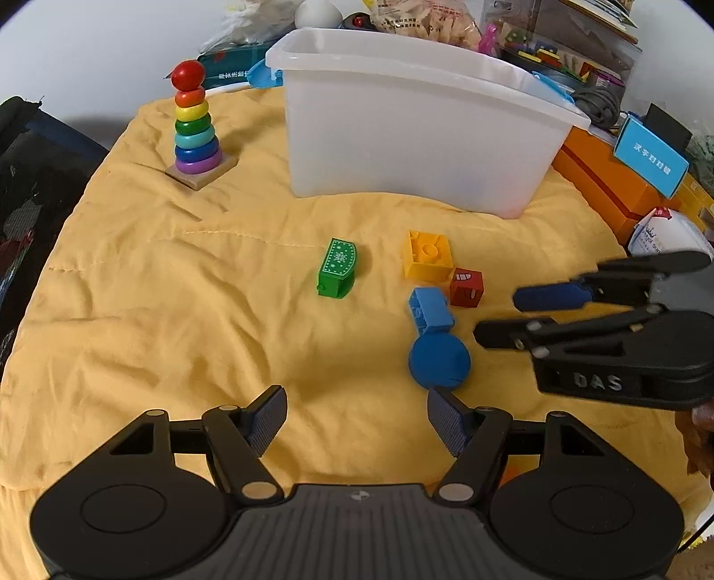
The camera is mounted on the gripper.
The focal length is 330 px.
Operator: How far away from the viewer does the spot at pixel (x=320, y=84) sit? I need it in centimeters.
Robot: Depth: 19.3 cm.
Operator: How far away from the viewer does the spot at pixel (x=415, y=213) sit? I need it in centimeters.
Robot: Depth: 27.7 cm.
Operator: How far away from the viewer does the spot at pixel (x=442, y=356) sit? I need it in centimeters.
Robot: Depth: 19.6 cm.
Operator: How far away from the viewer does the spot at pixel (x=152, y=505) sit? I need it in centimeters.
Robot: Depth: 4.8 cm.
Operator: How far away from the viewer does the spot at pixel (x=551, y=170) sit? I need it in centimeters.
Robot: Depth: 38.4 cm.
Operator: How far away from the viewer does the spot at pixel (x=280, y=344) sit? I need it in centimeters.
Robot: Depth: 19.5 cm.
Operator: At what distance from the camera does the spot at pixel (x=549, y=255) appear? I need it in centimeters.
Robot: It's about 27.4 cm away.
